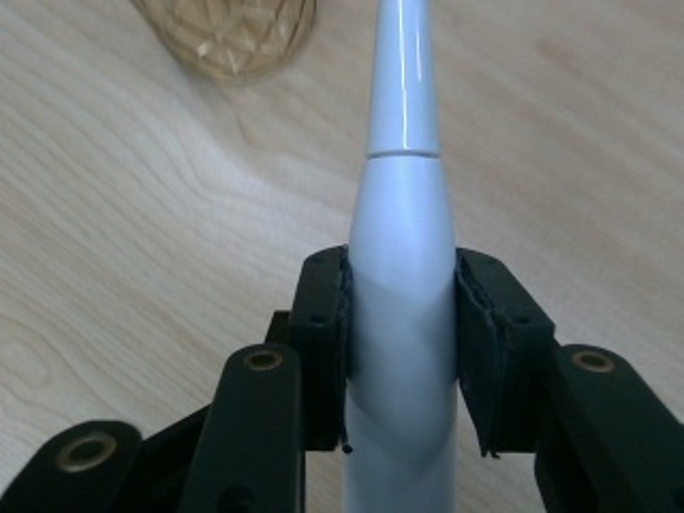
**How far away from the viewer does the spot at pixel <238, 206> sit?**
Approx. 0.185 meters.

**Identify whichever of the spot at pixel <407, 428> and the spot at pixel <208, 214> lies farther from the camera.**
The spot at pixel <208, 214>.

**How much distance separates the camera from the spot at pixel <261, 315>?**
Approx. 0.174 meters.

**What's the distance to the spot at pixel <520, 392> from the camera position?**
Approx. 0.075 meters.

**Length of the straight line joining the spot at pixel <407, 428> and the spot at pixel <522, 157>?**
Approx. 0.127 meters.

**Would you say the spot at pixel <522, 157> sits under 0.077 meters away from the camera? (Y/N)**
N.

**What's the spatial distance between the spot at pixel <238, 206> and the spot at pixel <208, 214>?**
Approx. 0.012 meters.

